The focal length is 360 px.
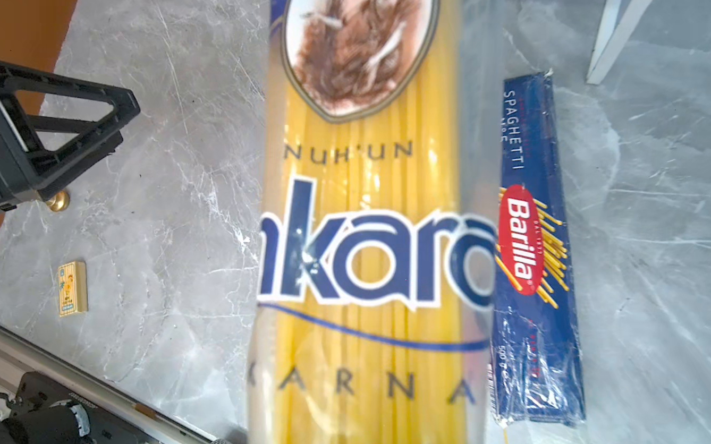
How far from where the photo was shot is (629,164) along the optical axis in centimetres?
30.3

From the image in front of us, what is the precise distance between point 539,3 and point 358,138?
0.38 metres

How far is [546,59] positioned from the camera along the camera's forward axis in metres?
0.34

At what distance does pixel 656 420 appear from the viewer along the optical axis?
0.26m

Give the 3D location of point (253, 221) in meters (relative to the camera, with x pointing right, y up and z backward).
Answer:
(-0.114, 0.000, -0.406)

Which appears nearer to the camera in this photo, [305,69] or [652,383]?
[305,69]

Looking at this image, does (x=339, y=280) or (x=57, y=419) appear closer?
(x=339, y=280)

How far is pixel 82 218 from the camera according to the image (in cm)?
48.7

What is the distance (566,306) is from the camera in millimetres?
264

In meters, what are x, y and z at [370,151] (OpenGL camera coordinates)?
(0.003, 0.012, -0.069)

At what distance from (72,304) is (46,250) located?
0.10m

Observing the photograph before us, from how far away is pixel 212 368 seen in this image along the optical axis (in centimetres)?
38.8

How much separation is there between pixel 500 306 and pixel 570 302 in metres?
0.05

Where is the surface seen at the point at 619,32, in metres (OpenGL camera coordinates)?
(0.192, 0.128, -0.262)

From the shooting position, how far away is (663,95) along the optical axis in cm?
30.6

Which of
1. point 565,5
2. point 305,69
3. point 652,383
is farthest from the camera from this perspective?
point 565,5

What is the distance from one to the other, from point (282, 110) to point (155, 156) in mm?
460

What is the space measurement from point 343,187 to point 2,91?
236 mm

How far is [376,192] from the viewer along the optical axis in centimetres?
6.6

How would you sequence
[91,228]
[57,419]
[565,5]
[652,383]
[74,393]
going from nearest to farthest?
[652,383] → [565,5] → [57,419] → [74,393] → [91,228]

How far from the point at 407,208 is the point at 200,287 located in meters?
0.40

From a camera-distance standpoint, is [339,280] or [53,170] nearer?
[339,280]

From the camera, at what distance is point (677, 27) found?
0.31 metres
